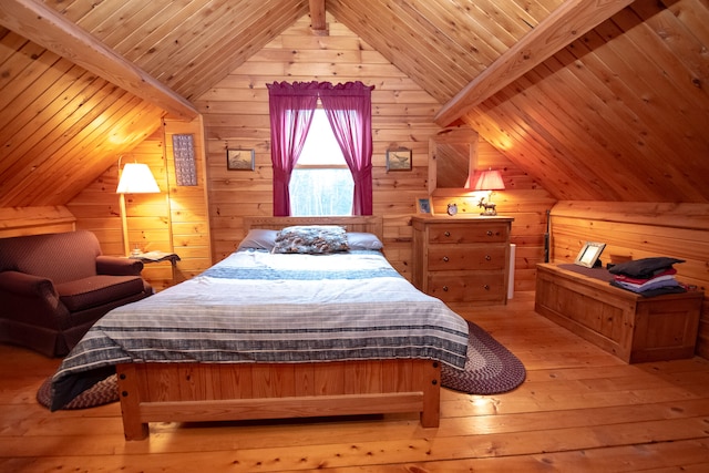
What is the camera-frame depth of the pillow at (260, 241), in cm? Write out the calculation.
Opposite edges: (236, 250), (278, 231)
Physical size across the line of sight ≈ 42.2 cm
Size in pixels = √((278 - 236)² + (250 - 231)²) = 46 px
Focal length ≈ 340 px
Depth = focal length · physical size / size in pixels = 340 · 42.2 / 46 = 311.9 cm
